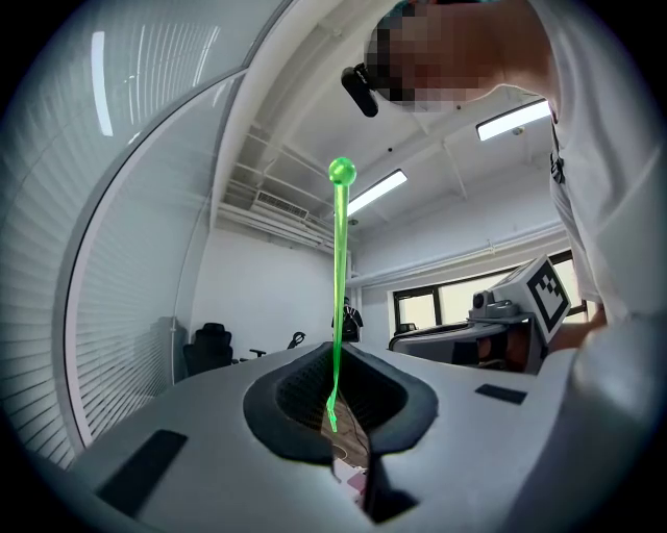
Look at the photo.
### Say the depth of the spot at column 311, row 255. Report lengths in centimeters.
~343.1 cm

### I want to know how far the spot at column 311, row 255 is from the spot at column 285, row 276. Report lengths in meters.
~0.810 m

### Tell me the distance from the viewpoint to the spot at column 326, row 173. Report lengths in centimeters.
~225.7 cm

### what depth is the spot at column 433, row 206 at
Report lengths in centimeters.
~256.1 cm

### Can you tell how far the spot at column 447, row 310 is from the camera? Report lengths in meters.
~2.411 m

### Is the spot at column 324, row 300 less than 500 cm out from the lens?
yes

